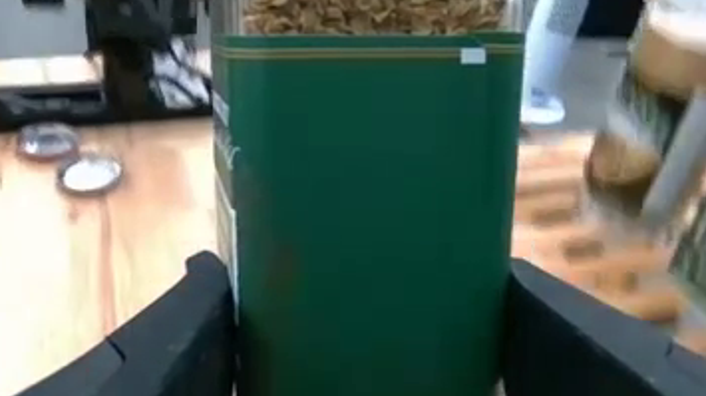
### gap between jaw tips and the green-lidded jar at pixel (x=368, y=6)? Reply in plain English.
Distance from the fingertips to the green-lidded jar at pixel (x=368, y=6): 2 inches.

